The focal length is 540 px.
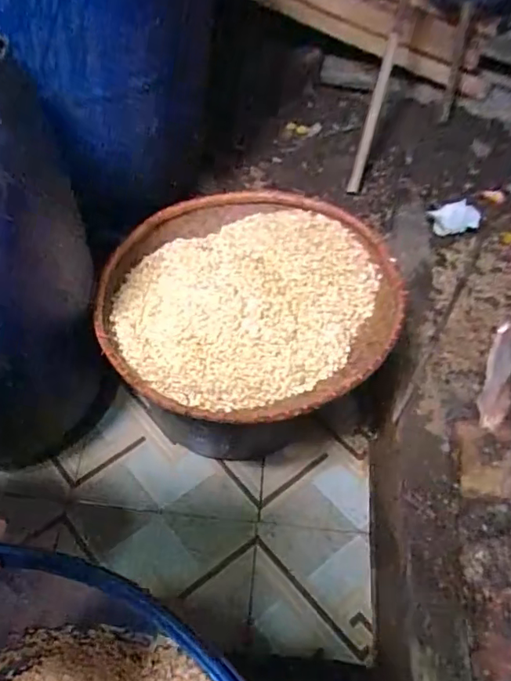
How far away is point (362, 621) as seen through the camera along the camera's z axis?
936mm

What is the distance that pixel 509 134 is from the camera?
1.786 meters

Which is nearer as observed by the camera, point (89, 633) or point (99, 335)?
point (89, 633)

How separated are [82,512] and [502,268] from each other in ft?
3.626

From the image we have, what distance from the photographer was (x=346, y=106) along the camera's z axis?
71.46 inches

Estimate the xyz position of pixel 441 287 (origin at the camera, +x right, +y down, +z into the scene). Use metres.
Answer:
(0.415, -0.106, 1.305)

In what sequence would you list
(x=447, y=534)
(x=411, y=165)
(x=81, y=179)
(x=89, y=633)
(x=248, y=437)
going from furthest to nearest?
1. (x=411, y=165)
2. (x=81, y=179)
3. (x=248, y=437)
4. (x=447, y=534)
5. (x=89, y=633)

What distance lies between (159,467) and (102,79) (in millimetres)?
751

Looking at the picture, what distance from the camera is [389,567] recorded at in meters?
0.902

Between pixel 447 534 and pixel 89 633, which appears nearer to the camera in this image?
pixel 89 633

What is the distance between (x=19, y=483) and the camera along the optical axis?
3.600 ft

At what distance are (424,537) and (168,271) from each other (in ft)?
2.216

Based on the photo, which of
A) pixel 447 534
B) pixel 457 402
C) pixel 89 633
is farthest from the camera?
pixel 457 402

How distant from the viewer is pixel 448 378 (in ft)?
3.660

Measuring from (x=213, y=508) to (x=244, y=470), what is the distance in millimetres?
110

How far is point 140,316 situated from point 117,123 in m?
0.538

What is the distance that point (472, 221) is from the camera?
55.50 inches

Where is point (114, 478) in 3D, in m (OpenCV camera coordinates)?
(-0.307, 0.303, 1.125)

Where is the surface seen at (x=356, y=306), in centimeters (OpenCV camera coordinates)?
(18.0, -5.2, 102.1)

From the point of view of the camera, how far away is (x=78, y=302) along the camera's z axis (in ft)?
2.924

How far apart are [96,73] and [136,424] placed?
0.675m

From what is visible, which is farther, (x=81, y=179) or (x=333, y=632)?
(x=81, y=179)

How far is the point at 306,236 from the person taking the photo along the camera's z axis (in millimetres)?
1077
